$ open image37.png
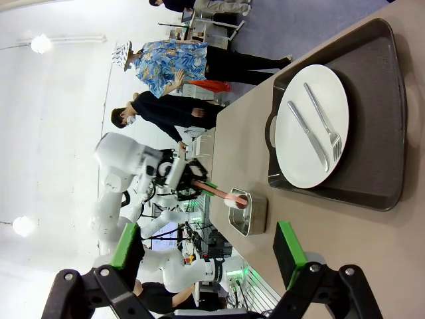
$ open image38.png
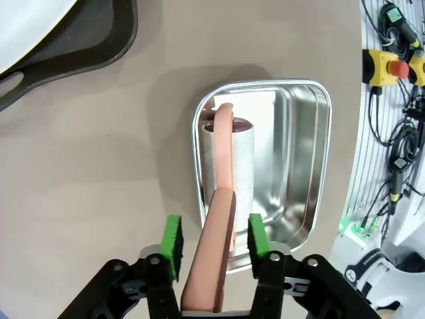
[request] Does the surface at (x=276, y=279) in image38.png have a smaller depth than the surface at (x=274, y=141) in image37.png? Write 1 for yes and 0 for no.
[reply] 1
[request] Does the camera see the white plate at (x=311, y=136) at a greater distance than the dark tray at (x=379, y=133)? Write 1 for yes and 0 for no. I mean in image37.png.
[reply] 1
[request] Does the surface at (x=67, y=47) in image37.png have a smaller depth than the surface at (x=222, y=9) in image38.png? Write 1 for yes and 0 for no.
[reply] 0
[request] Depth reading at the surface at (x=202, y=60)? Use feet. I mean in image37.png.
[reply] 6.2 ft.
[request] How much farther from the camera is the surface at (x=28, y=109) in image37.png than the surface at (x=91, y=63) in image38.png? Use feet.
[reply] 10.6 ft.
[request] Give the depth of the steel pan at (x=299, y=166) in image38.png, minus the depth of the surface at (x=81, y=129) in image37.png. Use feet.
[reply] -11.3 ft.
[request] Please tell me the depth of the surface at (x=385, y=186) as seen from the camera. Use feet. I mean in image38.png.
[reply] 2.0 ft.
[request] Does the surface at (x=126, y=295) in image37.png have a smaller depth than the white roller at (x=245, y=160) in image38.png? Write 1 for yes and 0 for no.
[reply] 1
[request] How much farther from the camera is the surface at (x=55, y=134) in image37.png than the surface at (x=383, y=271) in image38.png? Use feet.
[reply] 10.2 ft.
